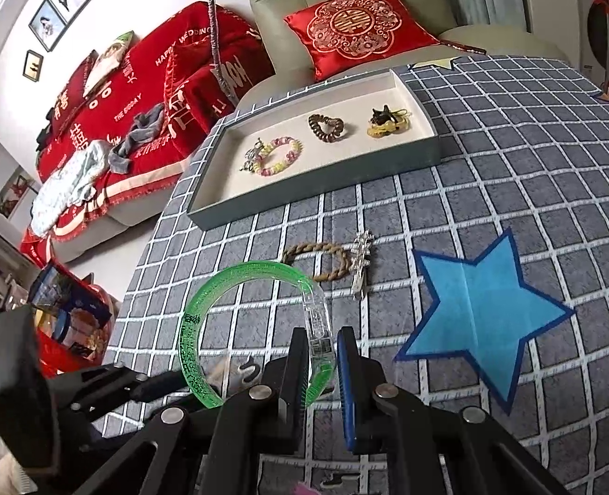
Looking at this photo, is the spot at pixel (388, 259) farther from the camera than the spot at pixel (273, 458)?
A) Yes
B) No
A
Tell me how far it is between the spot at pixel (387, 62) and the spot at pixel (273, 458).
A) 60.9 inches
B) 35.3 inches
B
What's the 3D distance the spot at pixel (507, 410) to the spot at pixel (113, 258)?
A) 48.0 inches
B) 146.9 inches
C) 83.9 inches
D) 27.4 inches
C
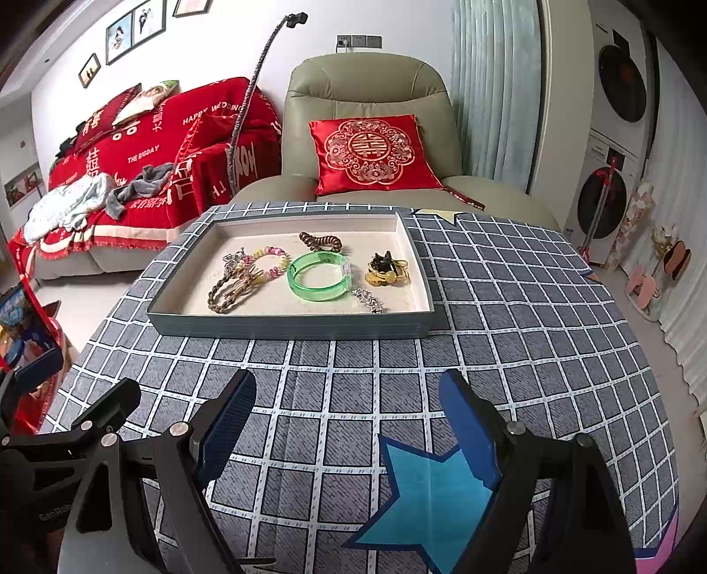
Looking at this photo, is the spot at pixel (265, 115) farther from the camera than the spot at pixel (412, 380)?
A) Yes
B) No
A
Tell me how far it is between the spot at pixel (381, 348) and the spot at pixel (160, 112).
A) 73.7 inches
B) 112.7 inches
A
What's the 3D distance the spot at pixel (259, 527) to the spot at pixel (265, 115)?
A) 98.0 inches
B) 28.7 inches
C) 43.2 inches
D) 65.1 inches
D
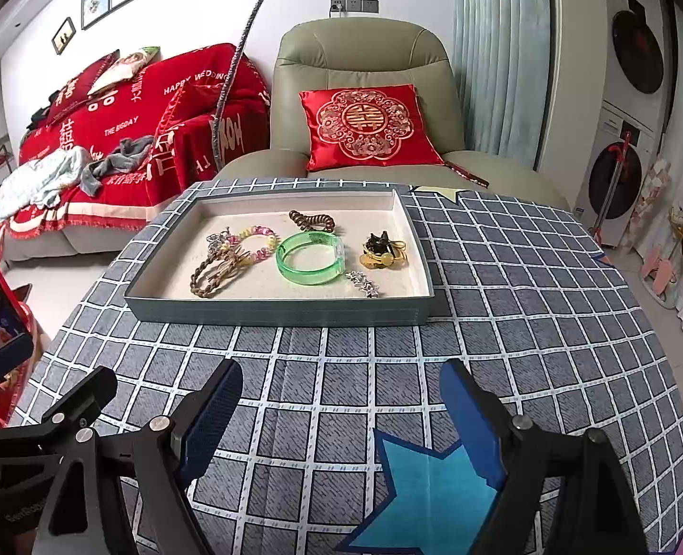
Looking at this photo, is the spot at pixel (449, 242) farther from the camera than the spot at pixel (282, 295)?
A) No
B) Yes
B
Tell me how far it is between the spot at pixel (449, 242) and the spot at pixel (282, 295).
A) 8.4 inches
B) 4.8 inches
A
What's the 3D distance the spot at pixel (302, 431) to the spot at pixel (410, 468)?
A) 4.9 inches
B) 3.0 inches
B
